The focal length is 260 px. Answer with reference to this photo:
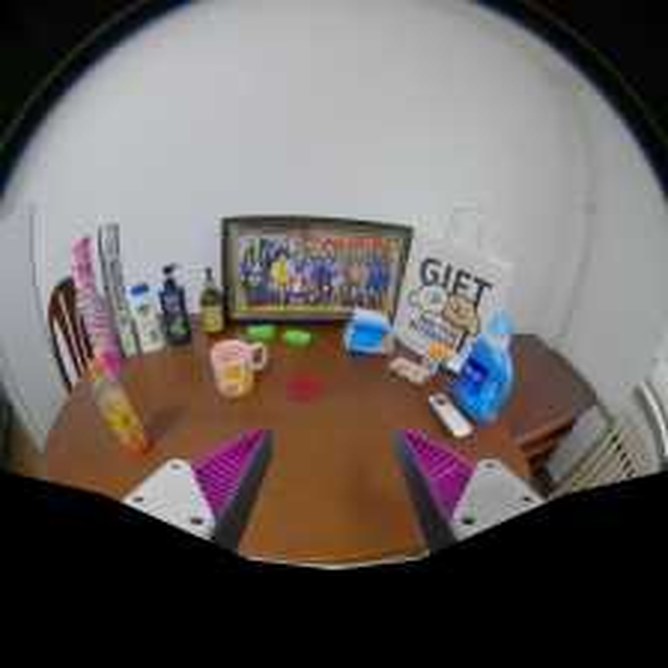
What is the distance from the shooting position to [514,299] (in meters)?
1.10

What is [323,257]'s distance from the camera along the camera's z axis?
809mm

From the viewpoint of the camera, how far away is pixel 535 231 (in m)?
0.93

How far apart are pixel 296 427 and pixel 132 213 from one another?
90.3cm

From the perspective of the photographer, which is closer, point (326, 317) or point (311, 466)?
point (311, 466)

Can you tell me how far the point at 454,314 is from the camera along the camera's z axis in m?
0.67

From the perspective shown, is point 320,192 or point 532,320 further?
point 532,320

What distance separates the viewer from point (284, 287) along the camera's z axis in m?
0.82

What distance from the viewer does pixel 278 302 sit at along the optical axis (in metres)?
0.83

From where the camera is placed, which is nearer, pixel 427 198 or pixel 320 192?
pixel 320 192

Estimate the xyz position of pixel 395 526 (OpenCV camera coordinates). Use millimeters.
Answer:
(95, 310, 321)

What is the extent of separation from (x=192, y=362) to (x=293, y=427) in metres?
0.35

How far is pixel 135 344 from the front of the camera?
0.62m

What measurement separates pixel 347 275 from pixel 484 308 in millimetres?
445

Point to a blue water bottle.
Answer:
(484, 371)

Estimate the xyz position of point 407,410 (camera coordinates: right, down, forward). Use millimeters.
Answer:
(165, 179, 569)

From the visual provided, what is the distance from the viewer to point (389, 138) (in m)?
0.68

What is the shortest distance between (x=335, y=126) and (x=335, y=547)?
1047mm
